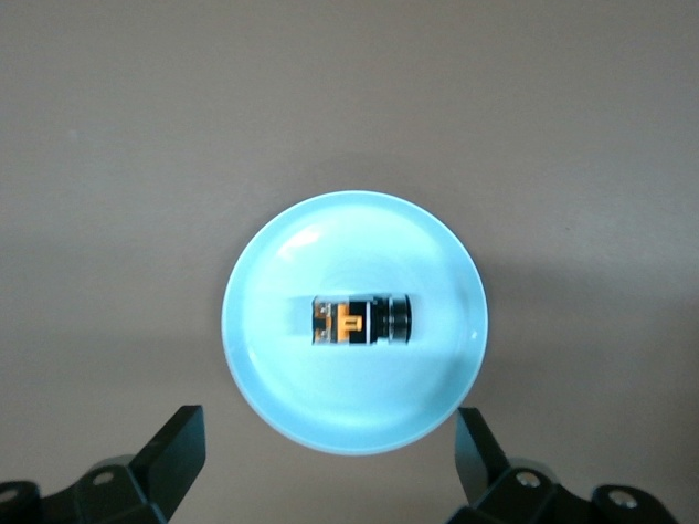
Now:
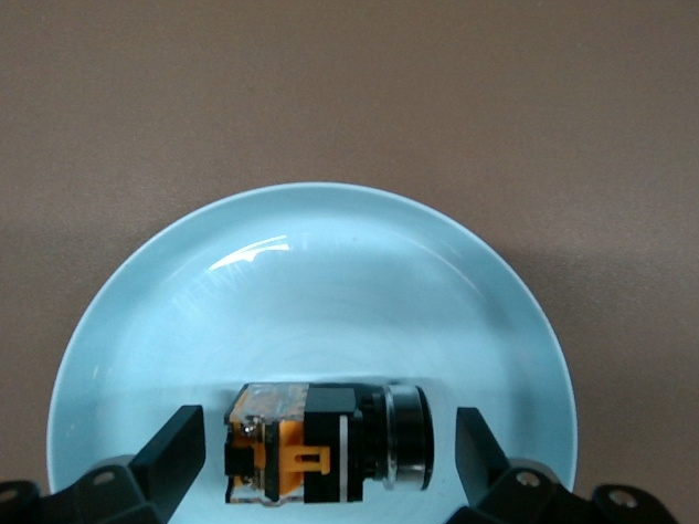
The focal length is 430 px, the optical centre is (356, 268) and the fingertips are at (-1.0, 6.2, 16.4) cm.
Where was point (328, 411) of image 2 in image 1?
[360, 300]
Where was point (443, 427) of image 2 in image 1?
[417, 316]
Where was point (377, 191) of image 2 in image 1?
[386, 195]
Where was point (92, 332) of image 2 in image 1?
[241, 268]
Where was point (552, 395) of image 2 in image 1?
[477, 303]
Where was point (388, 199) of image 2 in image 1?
[392, 199]
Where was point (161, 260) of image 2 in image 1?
[272, 234]
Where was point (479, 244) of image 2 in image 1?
[440, 225]
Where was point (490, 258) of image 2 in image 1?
[446, 233]
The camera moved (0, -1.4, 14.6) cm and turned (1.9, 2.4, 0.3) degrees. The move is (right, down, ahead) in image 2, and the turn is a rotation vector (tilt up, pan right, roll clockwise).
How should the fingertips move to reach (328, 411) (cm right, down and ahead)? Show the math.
Same point in image 1: (360, 300)
Lens distortion: small
Without the rotation = (360, 300) rotated by (-1.9, -2.4, -0.3) degrees = (342, 314)
Parallax in y = 314 - 411 = -97 px
Pixels from centre = 314 - 268 = 46 px
Depth = (focal length * move down - pixels from centre * move ahead) / parallax = (430 * (-1.4) - 46 * 14.6) / (-97) = (-602 - 671.6) / (-97) = -1273.6 / (-97) = 13.1 cm
Right of the camera = (x - centre x) * depth / focal length = (328 - 356) * 13.1 / 430 = -0.9 cm
Down from the camera = (y - centre y) * depth / focal length = (411 - 268) * 13.1 / 430 = 4.4 cm
Offset = (right, down, depth) - fingertips = (-0.9, 4.4, 13.1) - (-1.0, 6.2, 16.4) = (0.1, -1.8, -3.3) cm
Would the fingertips close on that exact spot? no
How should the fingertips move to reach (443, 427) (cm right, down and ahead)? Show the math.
Same point in image 1: (417, 316)
Lens distortion: small
Without the rotation = (417, 316) rotated by (-1.9, -2.4, -0.3) degrees = (399, 330)
Parallax in y = 330 - 427 = -97 px
Pixels from centre = 330 - 268 = 62 px
Depth = (focal length * move down - pixels from centre * move ahead) / parallax = (430 * (-1.4) - 62 * 14.6) / (-97) = (-602 - 905.2) / (-97) = -1507.2 / (-97) = 15.5 cm
Right of the camera = (x - centre x) * depth / focal length = (443 - 356) * 15.5 / 430 = 3.1 cm
Down from the camera = (y - centre y) * depth / focal length = (427 - 268) * 15.5 / 430 = 5.7 cm
Offset = (right, down, depth) - fingertips = (3.1, 5.7, 15.5) - (-1.0, 6.2, 16.4) = (4.1, -0.5, -0.9) cm
Would the fingertips close on that exact spot? maybe
